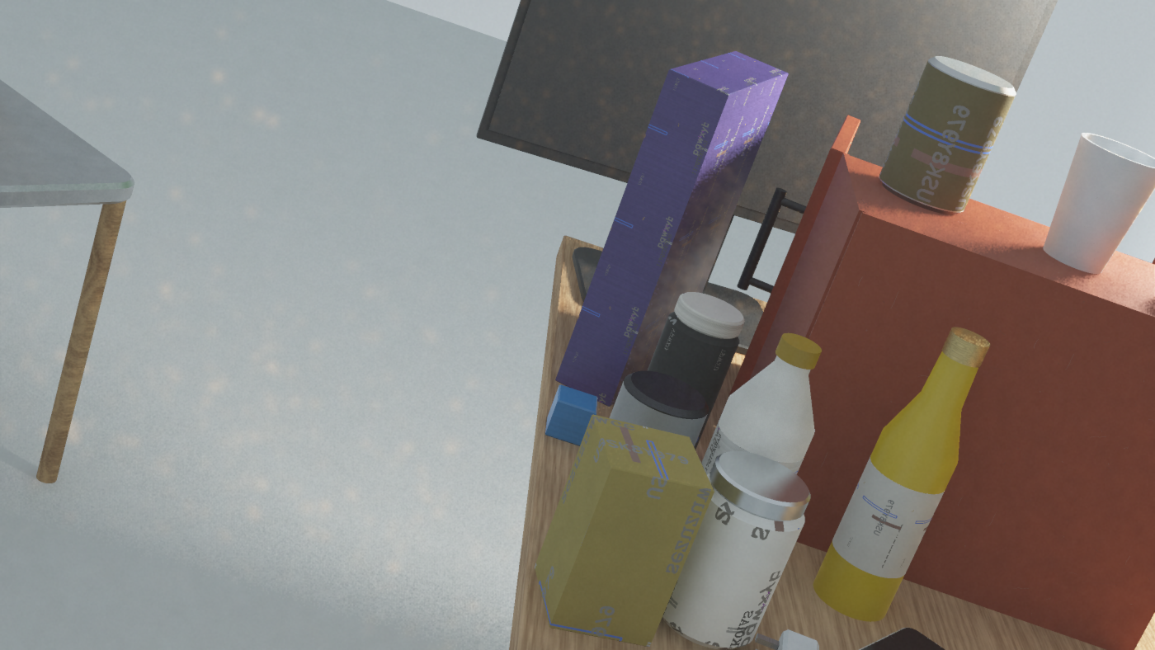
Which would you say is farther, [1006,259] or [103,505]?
[103,505]

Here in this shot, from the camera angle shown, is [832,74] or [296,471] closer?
[832,74]

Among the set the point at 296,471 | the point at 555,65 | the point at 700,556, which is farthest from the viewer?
the point at 296,471

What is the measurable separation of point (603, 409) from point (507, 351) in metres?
1.812

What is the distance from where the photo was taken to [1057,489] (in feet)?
4.255

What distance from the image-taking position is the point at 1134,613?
1328 millimetres

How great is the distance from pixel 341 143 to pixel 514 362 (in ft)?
3.708

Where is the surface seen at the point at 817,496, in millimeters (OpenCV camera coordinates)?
(192, 137, 1316)

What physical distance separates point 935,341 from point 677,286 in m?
0.297

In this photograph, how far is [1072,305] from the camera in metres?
1.244

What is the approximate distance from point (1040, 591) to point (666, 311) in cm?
40.7

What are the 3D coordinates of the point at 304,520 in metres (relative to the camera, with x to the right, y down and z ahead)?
(-0.401, 0.288, 2.418)

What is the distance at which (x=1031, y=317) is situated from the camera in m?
1.250

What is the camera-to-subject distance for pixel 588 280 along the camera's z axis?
5.604ft

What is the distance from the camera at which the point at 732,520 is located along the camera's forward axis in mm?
1096

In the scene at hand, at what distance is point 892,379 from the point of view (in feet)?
4.190

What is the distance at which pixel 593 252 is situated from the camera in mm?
1794
